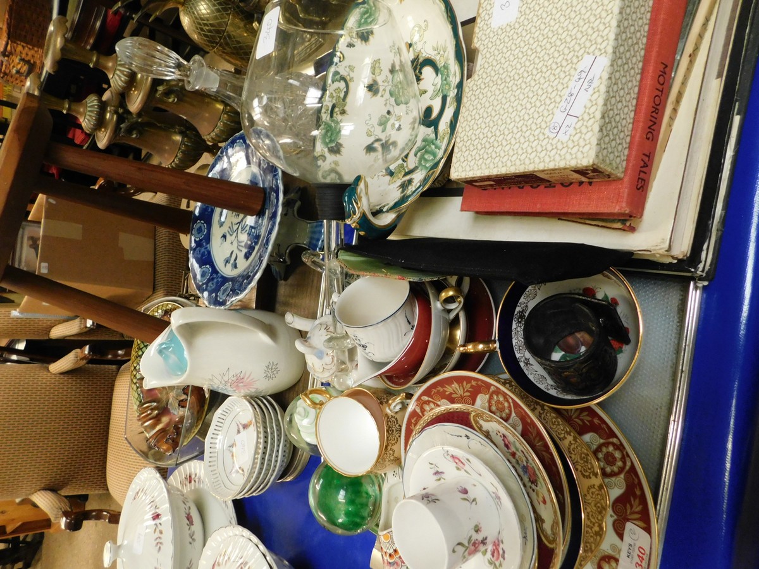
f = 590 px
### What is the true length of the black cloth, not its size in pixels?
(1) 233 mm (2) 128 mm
(1) 233 mm

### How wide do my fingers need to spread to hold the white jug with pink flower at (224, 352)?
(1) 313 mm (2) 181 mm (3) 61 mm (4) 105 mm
(4) 105 mm

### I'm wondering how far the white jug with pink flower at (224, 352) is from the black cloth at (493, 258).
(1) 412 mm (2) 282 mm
(1) 412 mm

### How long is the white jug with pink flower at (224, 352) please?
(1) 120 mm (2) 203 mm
(2) 203 mm

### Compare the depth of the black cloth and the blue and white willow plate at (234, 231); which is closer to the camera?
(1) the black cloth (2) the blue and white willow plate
(1) the black cloth

